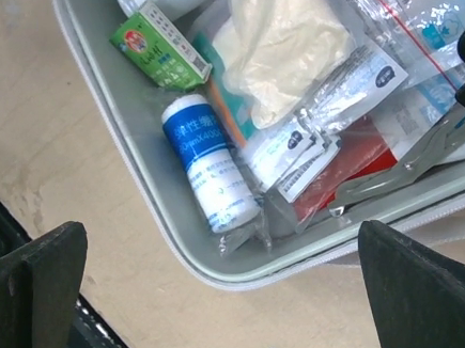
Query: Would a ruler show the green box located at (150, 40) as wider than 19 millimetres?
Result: yes
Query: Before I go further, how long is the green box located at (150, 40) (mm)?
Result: 55
